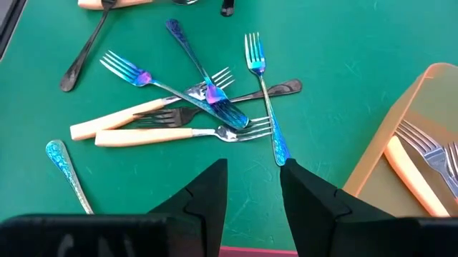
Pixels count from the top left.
Question: To decrease the gap between the blue fork at (122, 67) and the shiny iridescent blue-teal fork at (253, 46) by moving only the blue fork at (122, 67), do I sweep it left or right in the image?
Answer: Right

Question: If the blue fork at (122, 67) gets towed away from the middle of the image, which side goes first, right or left?
Answer: Left

